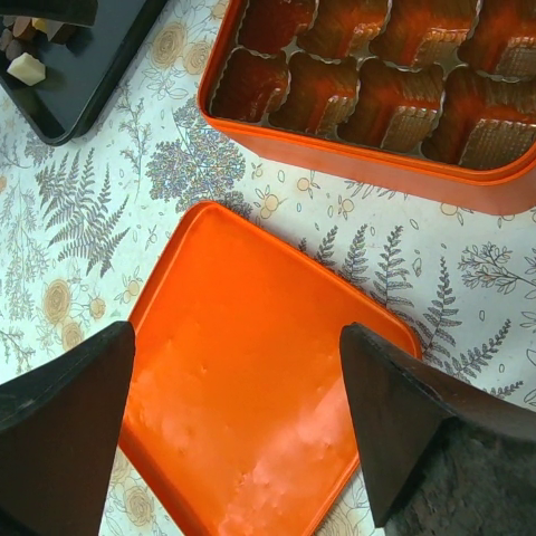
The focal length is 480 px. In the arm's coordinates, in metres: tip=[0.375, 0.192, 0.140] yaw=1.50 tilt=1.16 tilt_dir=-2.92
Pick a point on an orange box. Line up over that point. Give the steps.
Orange box: at (430, 172)
Where the gripper would land: (381, 347)
Error right in the picture ~ 0.044 m
Error up in the picture ~ 0.069 m
Picture right, in the arm's axes = (cos(yaw), sin(yaw)) = (cos(1.50), sin(1.50)) = (0.071, 0.997)
Picture up, in the arm's axes = (-sin(yaw), cos(yaw)) = (-0.997, 0.071)
Move = error right * picture right + error up * picture up = 0.044 * (0.071, 0.997) + 0.069 * (-0.997, 0.071) = (-0.066, 0.049) m
Target = tip + move = (0.375, 0.192) + (-0.066, 0.049) = (0.309, 0.241) m
Distance to move = sqrt((-0.066)**2 + 0.049**2) = 0.082 m
Lined up before moving (within 0.02 m)? 0.082 >= 0.02, so no
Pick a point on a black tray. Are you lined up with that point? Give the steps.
Black tray: at (61, 105)
Where the gripper would land: (381, 347)
Error right in the picture ~ -0.296 m
Error up in the picture ~ 0.240 m
Picture right, in the arm's axes = (cos(yaw), sin(yaw)) = (cos(1.50), sin(1.50)) = (0.071, 0.997)
Picture up, in the arm's axes = (-sin(yaw), cos(yaw)) = (-0.997, 0.071)
Move = error right * picture right + error up * picture up = -0.296 * (0.071, 0.997) + 0.240 * (-0.997, 0.071) = (-0.260, -0.278) m
Target = tip + move = (0.375, 0.192) + (-0.260, -0.278) = (0.115, -0.086) m
Distance to move = sqrt((-0.260)**2 + (-0.278)**2) = 0.381 m
Lined up (within 0.02 m)? 0.381 >= 0.02, so no
